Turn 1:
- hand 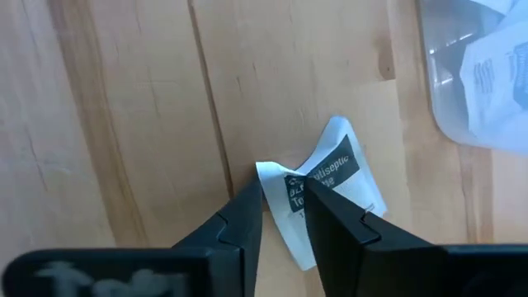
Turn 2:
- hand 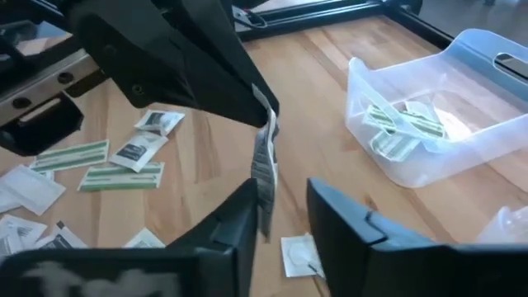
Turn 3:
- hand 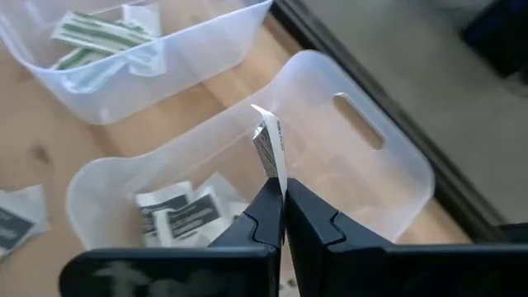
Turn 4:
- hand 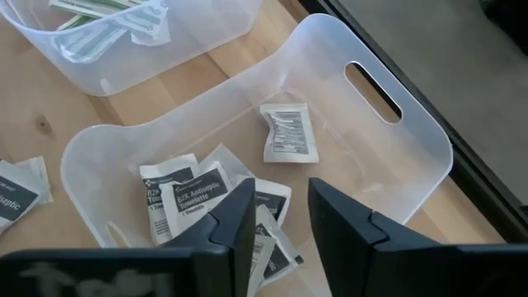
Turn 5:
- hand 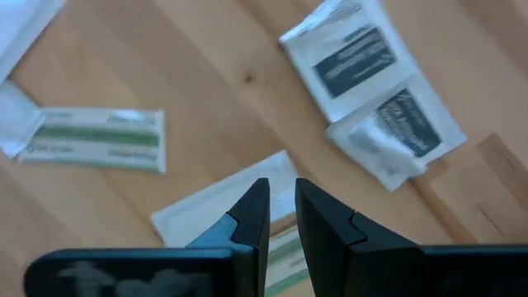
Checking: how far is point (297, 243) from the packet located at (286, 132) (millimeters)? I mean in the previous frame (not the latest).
I get 91 mm.
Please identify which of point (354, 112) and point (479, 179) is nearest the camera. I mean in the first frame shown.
Should be point (354, 112).
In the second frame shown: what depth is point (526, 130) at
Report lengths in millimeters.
Maybe 258 mm.
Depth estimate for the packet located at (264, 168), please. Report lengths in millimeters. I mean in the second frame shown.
Maybe 109 mm.
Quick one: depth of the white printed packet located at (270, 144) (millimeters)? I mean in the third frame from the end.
I'd say 114 mm.
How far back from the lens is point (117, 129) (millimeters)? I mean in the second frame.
It's about 350 mm away.
